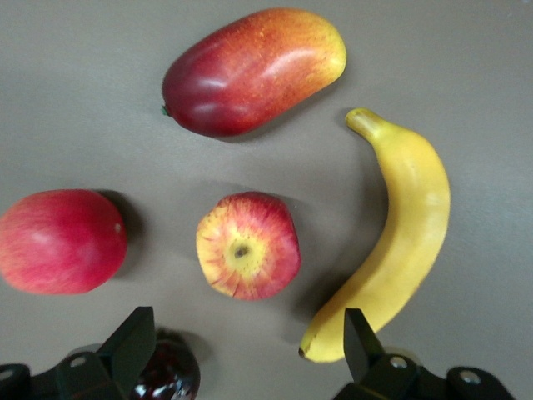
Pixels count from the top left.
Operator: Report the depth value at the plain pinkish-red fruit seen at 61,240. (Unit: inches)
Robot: 7.8
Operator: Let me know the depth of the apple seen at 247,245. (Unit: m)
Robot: 0.198
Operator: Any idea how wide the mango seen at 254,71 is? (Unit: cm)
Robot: 6.1
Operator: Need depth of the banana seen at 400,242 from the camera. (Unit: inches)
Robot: 8.6
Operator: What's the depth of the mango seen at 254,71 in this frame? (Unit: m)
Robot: 0.188
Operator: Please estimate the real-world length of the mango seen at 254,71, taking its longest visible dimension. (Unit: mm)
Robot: 114
